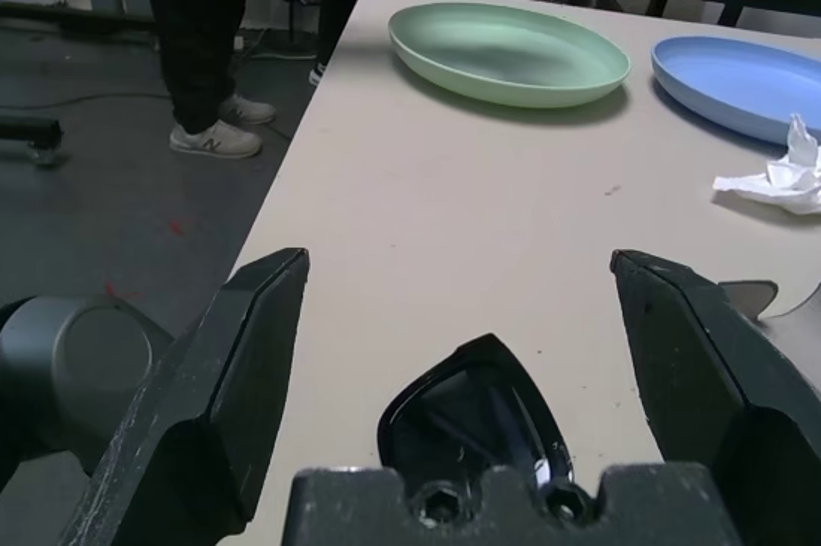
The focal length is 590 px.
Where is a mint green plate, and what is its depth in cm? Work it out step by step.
Pixel: (491, 52)
Opposite edges: (392, 36), (626, 75)
Size in pixels = √((626 − 392)² + (75 − 36)²) = 237 px
Real size ≈ 18.4 cm
Depth = focal length × real size / size in pixels = 590 × 18.4 / 237 = 45.8 cm
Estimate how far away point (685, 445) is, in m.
0.090
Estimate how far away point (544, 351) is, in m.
0.223
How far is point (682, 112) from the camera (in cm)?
44.2
